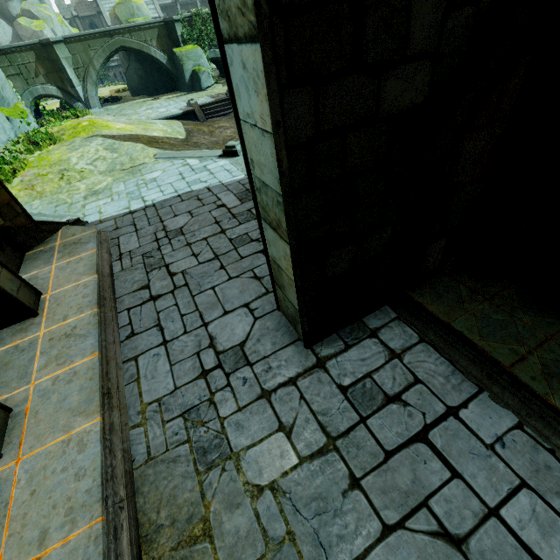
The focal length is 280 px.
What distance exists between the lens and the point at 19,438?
3549mm

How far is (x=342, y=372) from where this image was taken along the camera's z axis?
391 cm

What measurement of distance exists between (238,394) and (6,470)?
2781 millimetres

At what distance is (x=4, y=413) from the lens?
3748mm

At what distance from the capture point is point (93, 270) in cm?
606

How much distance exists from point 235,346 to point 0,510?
10.0 ft

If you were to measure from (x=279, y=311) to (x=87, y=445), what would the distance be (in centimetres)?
311

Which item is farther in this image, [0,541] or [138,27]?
[138,27]

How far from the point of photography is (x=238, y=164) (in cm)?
1022

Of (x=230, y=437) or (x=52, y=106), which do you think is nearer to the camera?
(x=230, y=437)

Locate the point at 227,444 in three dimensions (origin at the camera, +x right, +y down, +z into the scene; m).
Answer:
(-0.64, 2.01, 3.43)

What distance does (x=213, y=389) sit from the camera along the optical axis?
3.99 meters

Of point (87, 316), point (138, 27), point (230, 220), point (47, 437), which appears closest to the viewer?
point (47, 437)

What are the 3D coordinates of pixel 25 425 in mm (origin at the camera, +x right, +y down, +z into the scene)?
(-3328, 1907, 3666)

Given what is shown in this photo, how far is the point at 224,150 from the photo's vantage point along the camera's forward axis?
10.9 m

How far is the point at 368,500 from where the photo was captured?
9.38 feet

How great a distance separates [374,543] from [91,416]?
3.55 meters

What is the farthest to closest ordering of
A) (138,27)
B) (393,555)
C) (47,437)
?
(138,27), (47,437), (393,555)

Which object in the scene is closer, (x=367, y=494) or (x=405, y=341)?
(x=367, y=494)

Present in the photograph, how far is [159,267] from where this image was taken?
6.31 m

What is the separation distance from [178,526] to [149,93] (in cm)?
3318

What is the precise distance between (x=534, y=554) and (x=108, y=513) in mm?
4040

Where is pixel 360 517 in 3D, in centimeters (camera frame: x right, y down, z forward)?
(79, 235, 277)
